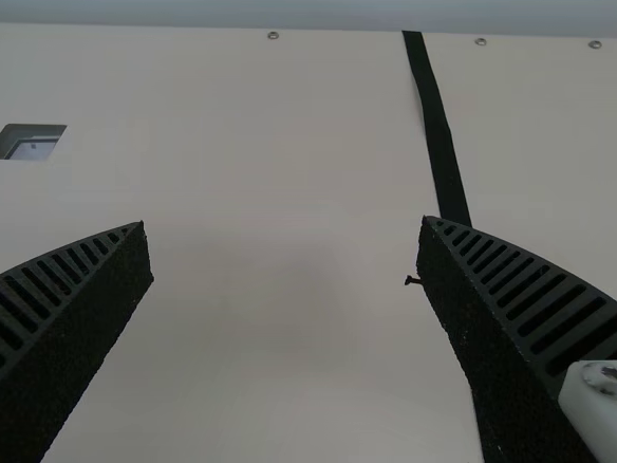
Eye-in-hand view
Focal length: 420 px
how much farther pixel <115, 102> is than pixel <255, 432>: 190 mm
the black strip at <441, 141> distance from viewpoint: 403 mm
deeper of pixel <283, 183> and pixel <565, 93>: pixel <565, 93>
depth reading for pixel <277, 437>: 246 mm
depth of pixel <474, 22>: 548 mm
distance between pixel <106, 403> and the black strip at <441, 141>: 353 mm
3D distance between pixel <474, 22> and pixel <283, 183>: 383 mm
